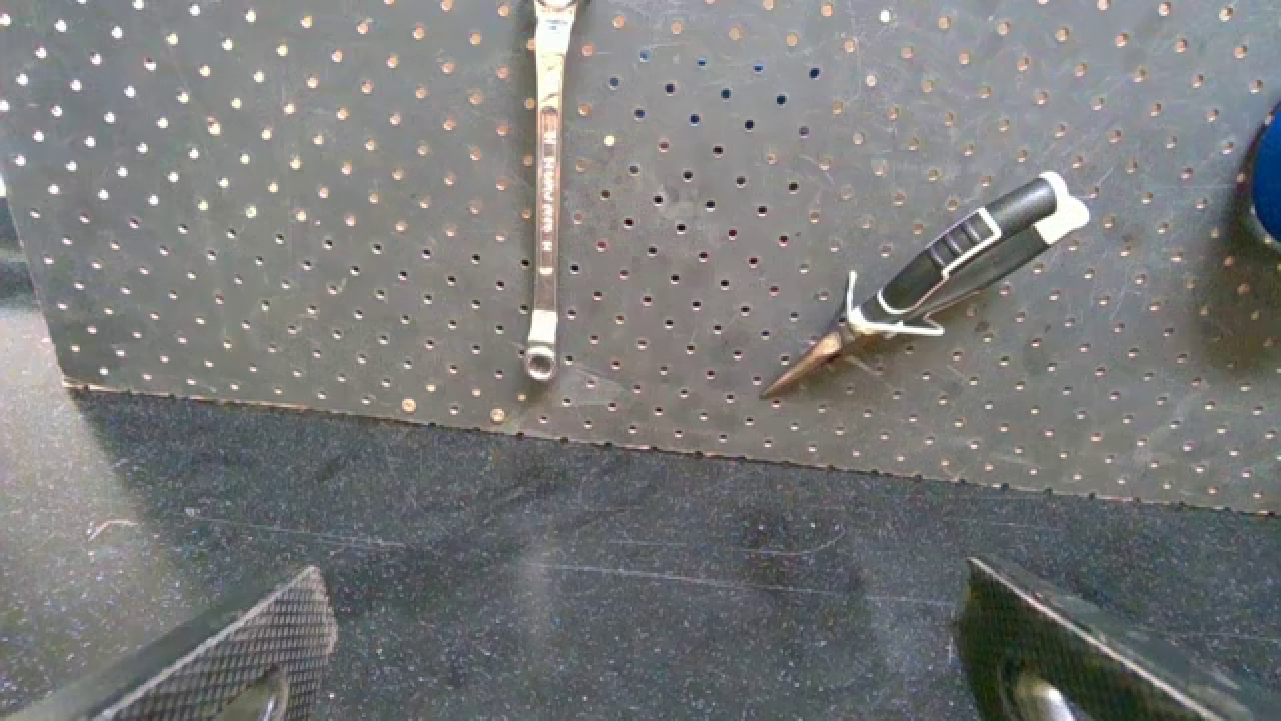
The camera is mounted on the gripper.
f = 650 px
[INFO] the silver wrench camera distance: 0.295 m
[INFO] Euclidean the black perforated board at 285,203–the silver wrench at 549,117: 0.148 m
